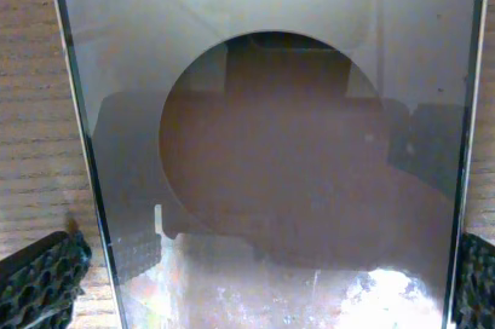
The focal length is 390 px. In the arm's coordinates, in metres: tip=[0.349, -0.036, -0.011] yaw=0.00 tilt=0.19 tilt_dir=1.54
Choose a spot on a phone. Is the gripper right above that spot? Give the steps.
Phone: at (271, 18)
Where the gripper would land: (261, 255)
Error right in the image ≈ 0.001 m
Error up in the image ≈ 0.056 m
Image right, in the arm's axes = (cos(yaw), sin(yaw)) = (cos(0.00), sin(0.00)) = (1.000, 0.000)
Image up, in the arm's axes = (-sin(yaw), cos(yaw)) = (0.000, 1.000)
Move = error right * image right + error up * image up = 0.001 * (1.000, 0.000) + 0.056 * (0.000, 1.000) = (0.001, 0.056) m
Target = tip + move = (0.349, -0.036) + (0.001, 0.056) = (0.350, 0.020) m
Length of the move = sqrt(0.001^2 + 0.056^2) = 0.056 m
Lined up (within 0.02 m)? 0.056 >= 0.02, so no
